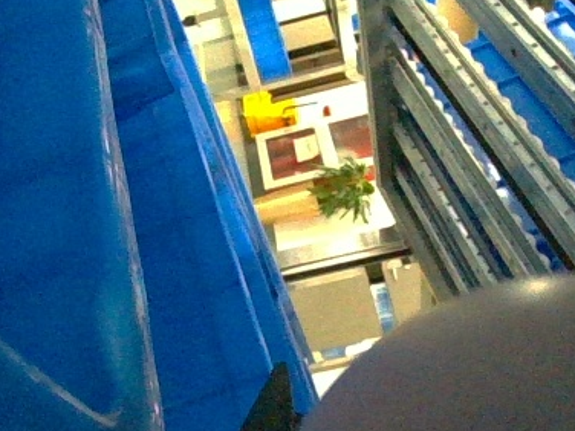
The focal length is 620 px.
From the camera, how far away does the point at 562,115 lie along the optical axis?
22.69 inches

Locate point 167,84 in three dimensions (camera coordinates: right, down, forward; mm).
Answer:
(-106, -116, 545)

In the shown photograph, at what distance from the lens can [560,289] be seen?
7.1cm

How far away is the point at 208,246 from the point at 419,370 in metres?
0.390

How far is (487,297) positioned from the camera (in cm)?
7.5

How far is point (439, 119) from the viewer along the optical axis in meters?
1.003

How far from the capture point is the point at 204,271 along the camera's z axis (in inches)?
17.35

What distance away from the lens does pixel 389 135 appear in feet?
3.996

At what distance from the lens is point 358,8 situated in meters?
0.995

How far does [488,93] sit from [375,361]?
75.5 cm

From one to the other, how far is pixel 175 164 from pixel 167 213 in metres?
0.048

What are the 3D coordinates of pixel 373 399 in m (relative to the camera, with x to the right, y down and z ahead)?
(0.010, 0.021, 0.070)

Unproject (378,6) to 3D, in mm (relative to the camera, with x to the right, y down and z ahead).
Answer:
(145, -334, 991)

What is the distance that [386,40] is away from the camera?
104.3 centimetres

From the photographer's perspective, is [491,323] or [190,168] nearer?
[491,323]

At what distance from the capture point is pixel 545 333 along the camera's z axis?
66mm

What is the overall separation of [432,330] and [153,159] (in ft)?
1.515

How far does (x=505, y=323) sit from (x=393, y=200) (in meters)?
1.292

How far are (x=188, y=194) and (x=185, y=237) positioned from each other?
0.040 meters
